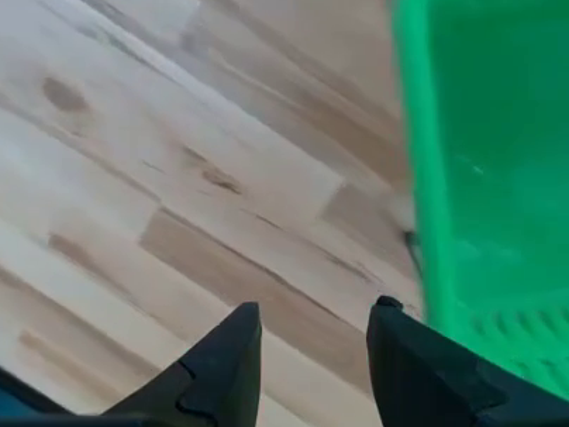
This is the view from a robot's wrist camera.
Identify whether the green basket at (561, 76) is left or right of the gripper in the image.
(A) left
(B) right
(B) right
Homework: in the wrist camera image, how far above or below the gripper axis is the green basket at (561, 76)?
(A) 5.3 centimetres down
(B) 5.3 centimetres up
(B) 5.3 centimetres up
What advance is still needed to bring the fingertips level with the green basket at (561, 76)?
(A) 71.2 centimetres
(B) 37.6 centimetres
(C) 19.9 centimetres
(C) 19.9 centimetres
